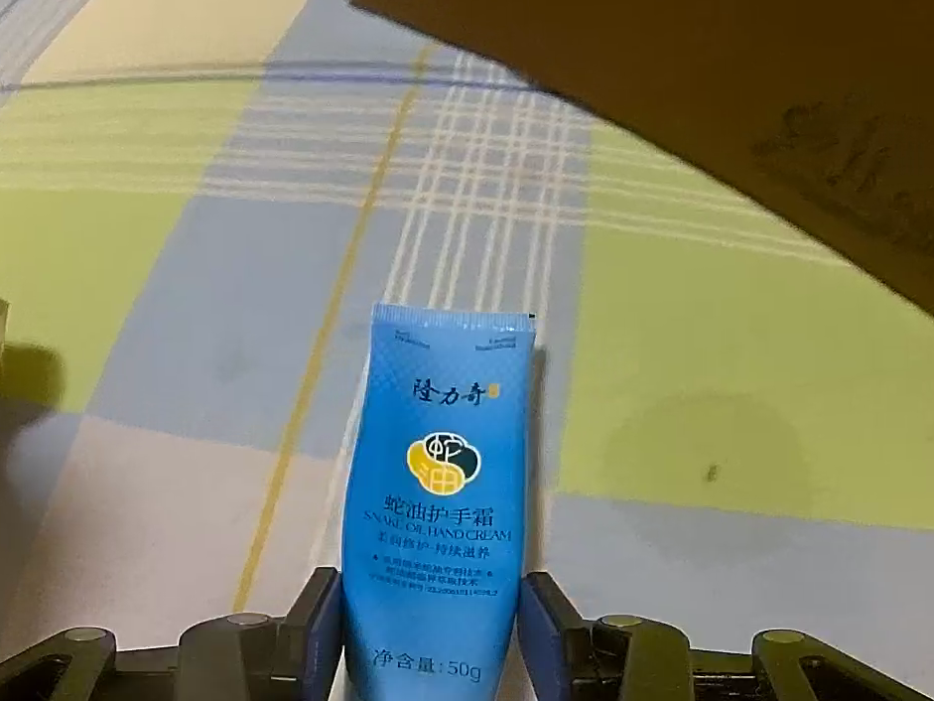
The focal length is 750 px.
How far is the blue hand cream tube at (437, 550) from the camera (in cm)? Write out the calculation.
Real size ≈ 3.6 cm
Edges: (342, 545), (523, 556)
Size in pixels = sqrt((523 - 342)^2 + (556 - 545)^2) = 181 px
Depth = focal length * real size / size in pixels = 750 * 3.6 / 181 = 14.9 cm
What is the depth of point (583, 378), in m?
0.215
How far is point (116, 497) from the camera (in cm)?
20.3
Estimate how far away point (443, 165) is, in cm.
26.3
